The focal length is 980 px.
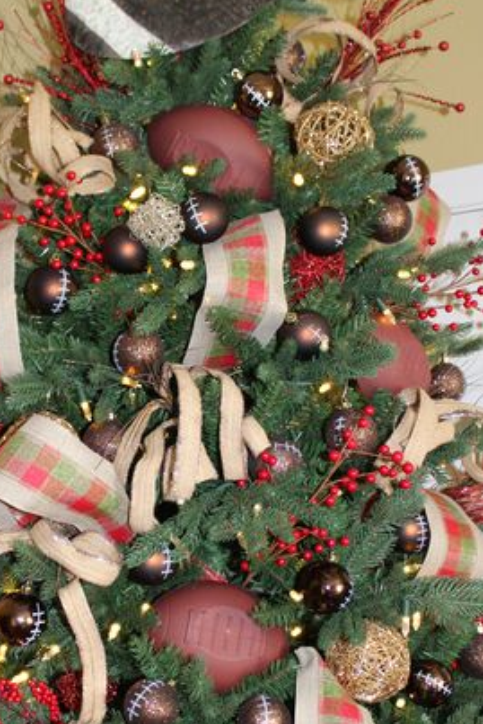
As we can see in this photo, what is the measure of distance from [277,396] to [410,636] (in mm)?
329

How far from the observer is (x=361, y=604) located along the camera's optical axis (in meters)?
1.00

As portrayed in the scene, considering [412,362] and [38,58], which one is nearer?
[412,362]

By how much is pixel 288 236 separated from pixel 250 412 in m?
0.24

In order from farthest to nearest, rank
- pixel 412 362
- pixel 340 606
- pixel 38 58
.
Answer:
1. pixel 38 58
2. pixel 412 362
3. pixel 340 606

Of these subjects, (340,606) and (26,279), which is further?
(26,279)

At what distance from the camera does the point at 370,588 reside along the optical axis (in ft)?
3.36

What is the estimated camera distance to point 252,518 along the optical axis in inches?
37.5

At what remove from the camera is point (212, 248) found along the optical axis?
106cm

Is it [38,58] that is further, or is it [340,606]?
[38,58]

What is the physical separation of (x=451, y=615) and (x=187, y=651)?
0.28 meters

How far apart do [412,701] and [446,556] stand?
17cm

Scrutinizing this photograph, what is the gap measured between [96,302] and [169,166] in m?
0.18

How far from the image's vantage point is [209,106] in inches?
45.4

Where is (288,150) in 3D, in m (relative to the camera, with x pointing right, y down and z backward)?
(0.05, -0.25, -1.18)

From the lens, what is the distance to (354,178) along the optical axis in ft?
3.69

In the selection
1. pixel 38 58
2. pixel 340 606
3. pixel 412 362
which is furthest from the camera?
pixel 38 58

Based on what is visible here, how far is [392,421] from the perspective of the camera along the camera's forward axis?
111cm

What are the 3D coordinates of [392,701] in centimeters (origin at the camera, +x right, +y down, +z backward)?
(17, 38, -108)

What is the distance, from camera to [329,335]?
1.10 meters

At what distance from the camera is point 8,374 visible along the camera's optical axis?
3.51ft

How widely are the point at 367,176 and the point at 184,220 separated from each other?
223 millimetres

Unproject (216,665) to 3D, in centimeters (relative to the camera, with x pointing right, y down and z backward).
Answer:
(-2, 29, -93)
